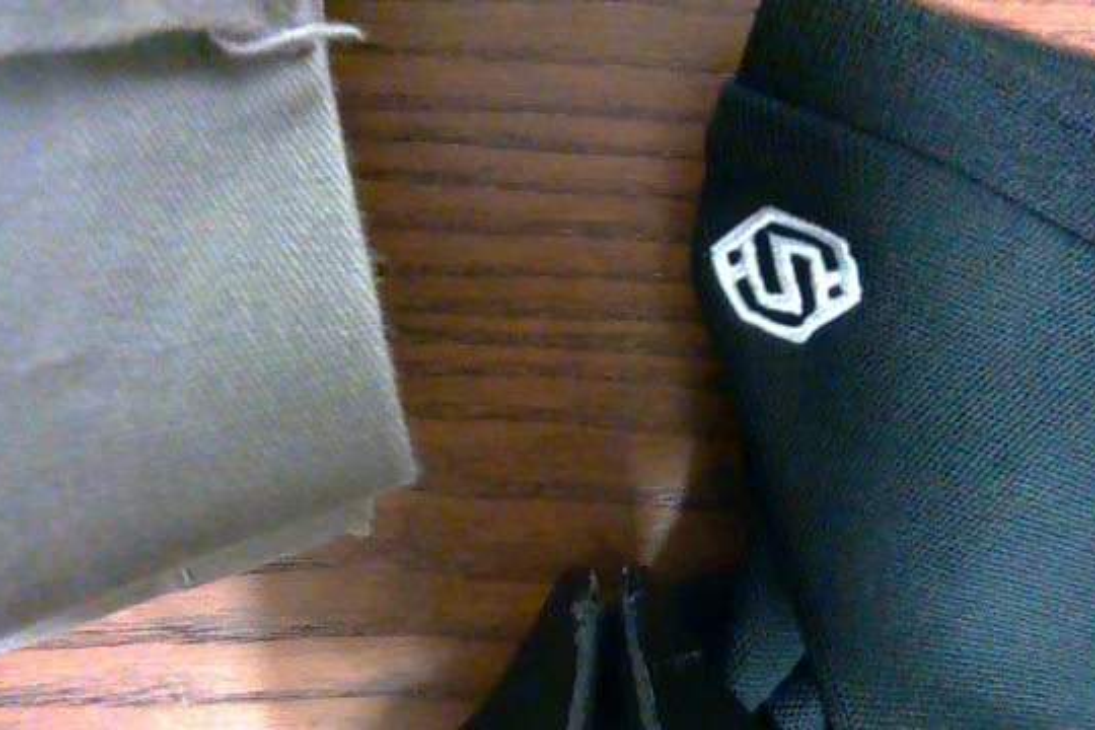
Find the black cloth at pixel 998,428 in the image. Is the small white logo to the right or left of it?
left

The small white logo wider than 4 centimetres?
no

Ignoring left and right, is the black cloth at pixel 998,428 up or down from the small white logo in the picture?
down

